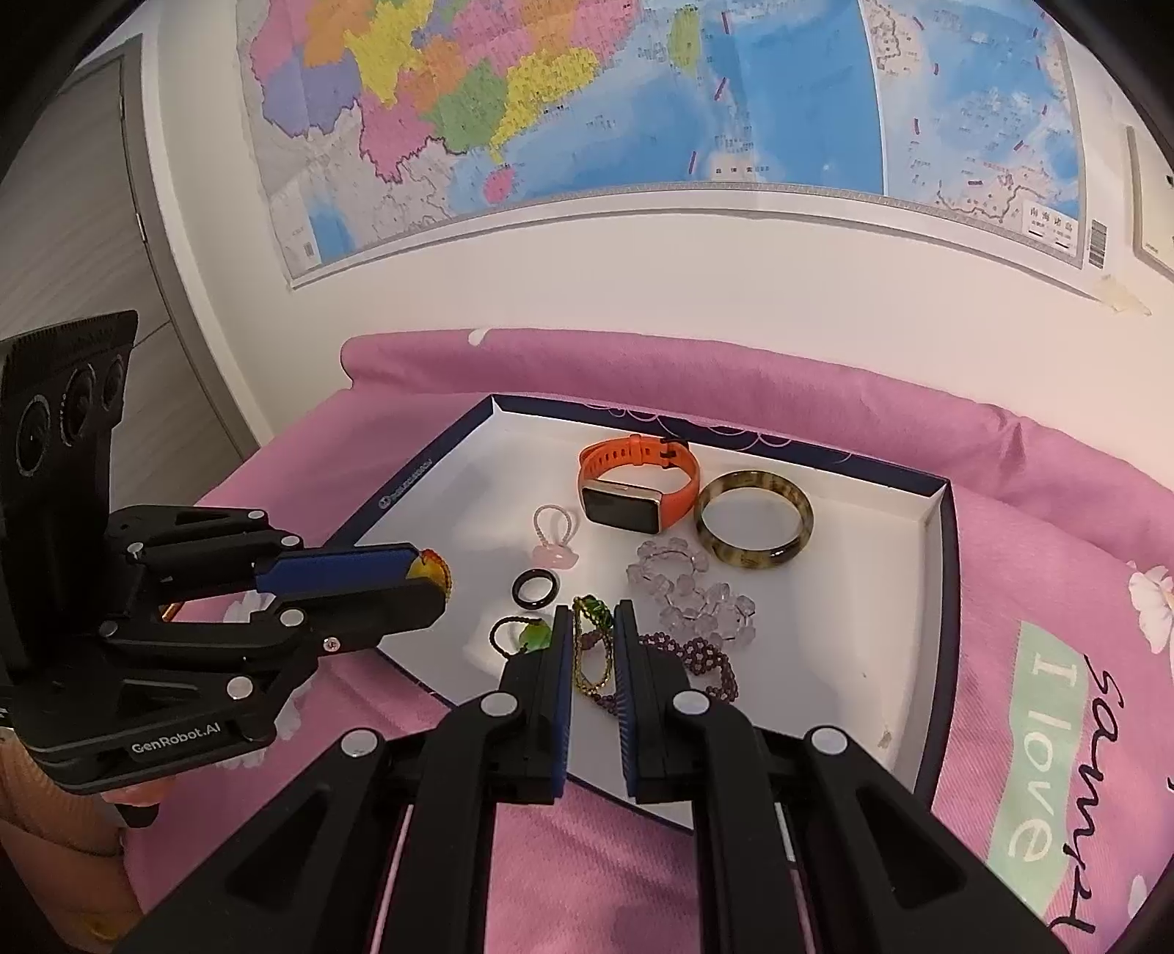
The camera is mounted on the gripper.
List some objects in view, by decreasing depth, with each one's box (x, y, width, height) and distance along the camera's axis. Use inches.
- pink hair tie: [531, 504, 47, 65], 8.9 in
- orange smartwatch: [578, 434, 122, 101], 8.5 in
- tortoiseshell bangle: [693, 470, 121, 99], 7.9 in

